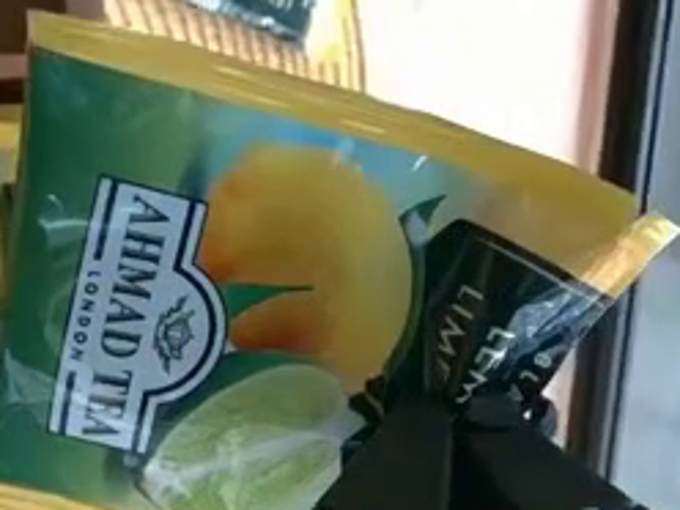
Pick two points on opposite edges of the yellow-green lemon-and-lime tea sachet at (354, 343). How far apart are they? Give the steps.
True size ≈ 6.2 cm
Endpoints: (10, 262), (541, 388)
Size in the image = √((541 - 10)² + (388 - 262)²) = 546 px
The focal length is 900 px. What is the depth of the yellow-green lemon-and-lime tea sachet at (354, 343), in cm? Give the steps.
Distance = focal length × true size / size in the image = 900 × 6.2 / 546 = 10.2 cm
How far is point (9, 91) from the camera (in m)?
0.162
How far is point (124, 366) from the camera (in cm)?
10.3
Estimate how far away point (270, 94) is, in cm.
9.6
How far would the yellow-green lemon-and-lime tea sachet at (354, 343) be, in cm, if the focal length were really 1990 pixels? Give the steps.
Distance = focal length × true size / size in the image = 1990 × 6.2 / 546 = 22.6 cm
